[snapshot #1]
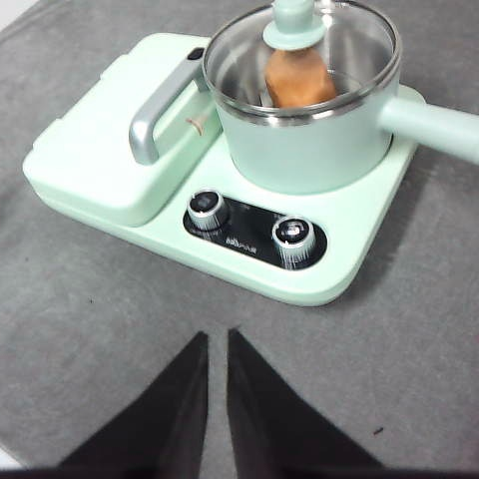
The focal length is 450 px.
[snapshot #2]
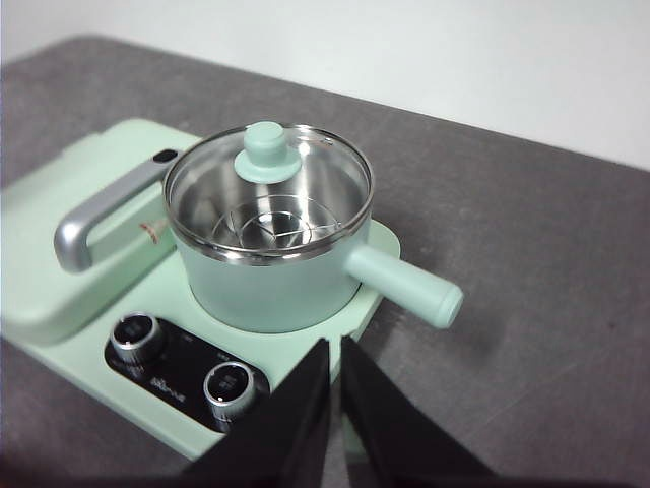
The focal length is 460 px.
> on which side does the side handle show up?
Left.
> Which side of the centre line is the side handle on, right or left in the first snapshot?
Right.
